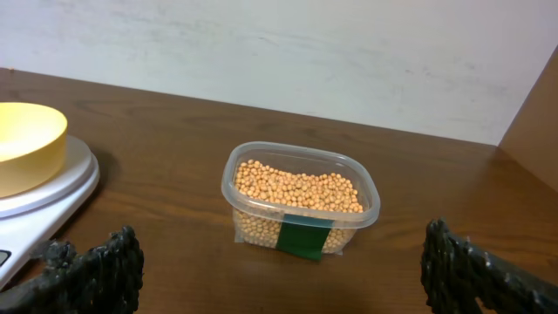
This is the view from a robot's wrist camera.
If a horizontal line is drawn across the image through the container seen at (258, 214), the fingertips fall below it.
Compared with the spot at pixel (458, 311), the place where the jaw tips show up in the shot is higher.
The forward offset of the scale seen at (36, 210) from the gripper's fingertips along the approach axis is 14.6 cm.
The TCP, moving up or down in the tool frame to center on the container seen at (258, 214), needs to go 8.1 cm down.
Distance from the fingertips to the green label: 19.2 cm.
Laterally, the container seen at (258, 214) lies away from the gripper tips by 1.7 cm left.
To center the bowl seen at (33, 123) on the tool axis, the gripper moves 26.7 cm left and 2.4 cm down.
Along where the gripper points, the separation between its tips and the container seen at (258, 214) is 13.5 cm.
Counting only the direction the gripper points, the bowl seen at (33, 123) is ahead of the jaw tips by 21.9 cm.
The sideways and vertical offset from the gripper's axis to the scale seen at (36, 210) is 22.8 cm left and 8.6 cm down.
